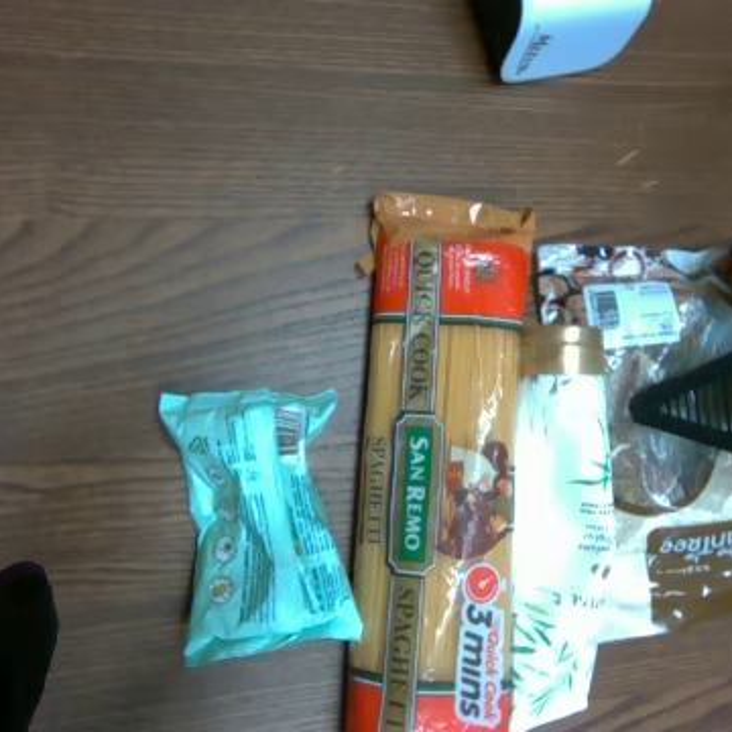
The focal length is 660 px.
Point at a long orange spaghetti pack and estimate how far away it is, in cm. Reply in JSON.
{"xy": [434, 525], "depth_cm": 32.5}
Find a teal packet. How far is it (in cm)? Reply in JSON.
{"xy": [271, 586], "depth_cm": 30.8}
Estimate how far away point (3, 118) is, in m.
0.334
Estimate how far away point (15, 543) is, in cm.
31.0
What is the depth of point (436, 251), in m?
0.352
